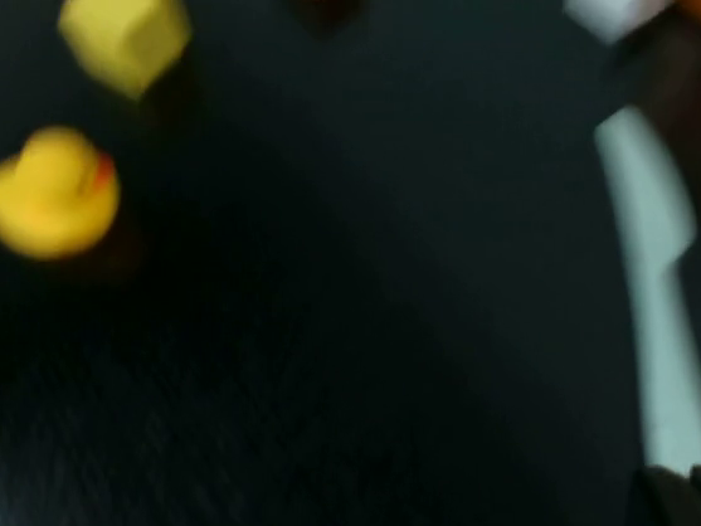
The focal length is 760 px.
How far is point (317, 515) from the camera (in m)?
0.273
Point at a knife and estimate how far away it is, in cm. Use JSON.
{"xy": [660, 290], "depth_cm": 30.8}
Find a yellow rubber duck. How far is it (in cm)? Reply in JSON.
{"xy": [49, 195], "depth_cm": 30.1}
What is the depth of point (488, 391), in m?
0.291
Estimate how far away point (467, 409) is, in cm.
28.9
